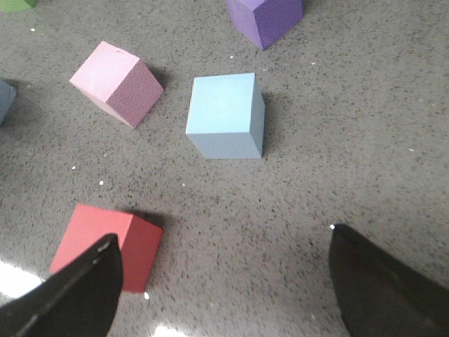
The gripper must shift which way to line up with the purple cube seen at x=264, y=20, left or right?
Right

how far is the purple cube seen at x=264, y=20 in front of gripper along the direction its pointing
About 29 centimetres

